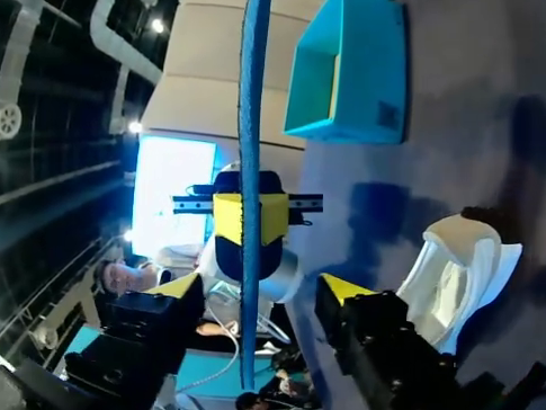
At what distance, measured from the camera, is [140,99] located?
4.814 metres

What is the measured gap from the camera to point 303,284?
768 millimetres

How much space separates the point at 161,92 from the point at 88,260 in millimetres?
5025

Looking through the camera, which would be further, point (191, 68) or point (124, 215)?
point (124, 215)

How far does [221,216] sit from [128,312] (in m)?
0.083

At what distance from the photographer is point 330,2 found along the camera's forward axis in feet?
1.159

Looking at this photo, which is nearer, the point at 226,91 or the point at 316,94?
the point at 316,94

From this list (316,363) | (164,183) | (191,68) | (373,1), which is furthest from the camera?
(191,68)

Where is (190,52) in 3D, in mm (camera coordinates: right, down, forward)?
(-785, -1472, 1852)

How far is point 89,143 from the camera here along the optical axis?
387.3 centimetres

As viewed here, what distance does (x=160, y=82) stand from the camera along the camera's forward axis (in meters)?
1.869

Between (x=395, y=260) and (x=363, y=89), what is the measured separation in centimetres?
28.3

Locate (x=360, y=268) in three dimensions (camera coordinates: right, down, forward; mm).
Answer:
(181, 133, 455)

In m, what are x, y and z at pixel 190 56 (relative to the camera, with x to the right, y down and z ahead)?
(-0.786, -1.428, 1.873)

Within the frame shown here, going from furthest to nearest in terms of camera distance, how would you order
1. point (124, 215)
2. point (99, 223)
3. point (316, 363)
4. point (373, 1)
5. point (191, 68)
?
1. point (124, 215)
2. point (99, 223)
3. point (191, 68)
4. point (316, 363)
5. point (373, 1)

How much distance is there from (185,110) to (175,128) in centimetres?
20.5

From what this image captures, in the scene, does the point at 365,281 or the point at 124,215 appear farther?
the point at 124,215

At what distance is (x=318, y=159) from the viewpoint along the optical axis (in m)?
0.772

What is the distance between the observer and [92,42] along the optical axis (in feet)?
8.978

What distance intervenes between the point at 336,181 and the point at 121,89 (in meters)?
5.871

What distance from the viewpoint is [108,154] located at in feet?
15.026

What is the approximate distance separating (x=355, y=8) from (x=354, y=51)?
0.096 metres

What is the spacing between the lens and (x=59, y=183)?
321.1 cm
